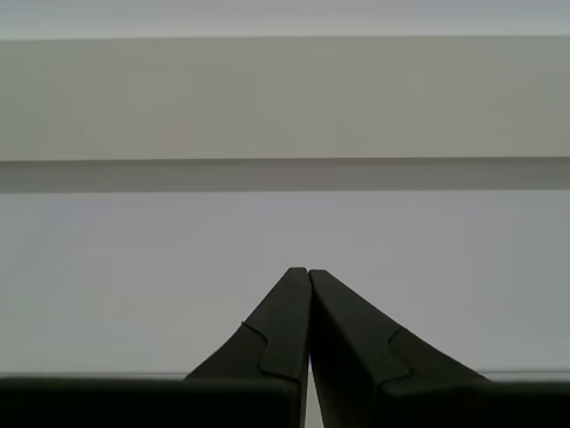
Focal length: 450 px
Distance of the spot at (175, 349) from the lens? 59 cm from the camera.
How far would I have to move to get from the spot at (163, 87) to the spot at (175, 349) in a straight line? ~34 cm
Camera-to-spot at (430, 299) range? It's roughly 58 cm from the lens.
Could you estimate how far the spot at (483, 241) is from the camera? The camera is 56 cm from the spot at (483, 241).
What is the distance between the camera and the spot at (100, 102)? Approximately 44 cm.
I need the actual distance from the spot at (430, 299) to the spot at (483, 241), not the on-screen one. They're about 10 cm apart.
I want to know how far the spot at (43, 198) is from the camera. Its depth is about 53 cm.
